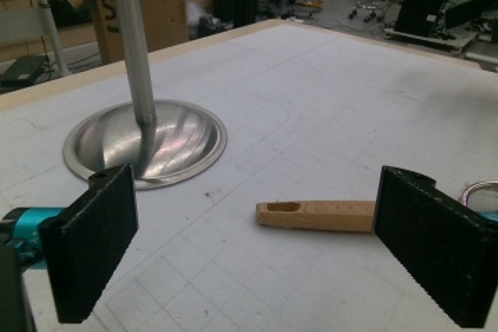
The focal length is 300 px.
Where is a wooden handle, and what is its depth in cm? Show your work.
Position in the image: (345, 216)
Endpoints: (315, 201), (315, 228)
Span in pixels = 228 - 201 = 27 px
Real span ≈ 1.9 cm
Depth = focal length * real span / span in pixels = 300 * 1.9 / 27 = 21.1 cm
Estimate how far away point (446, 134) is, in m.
0.315
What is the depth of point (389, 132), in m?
0.315
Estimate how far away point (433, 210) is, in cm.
7.3
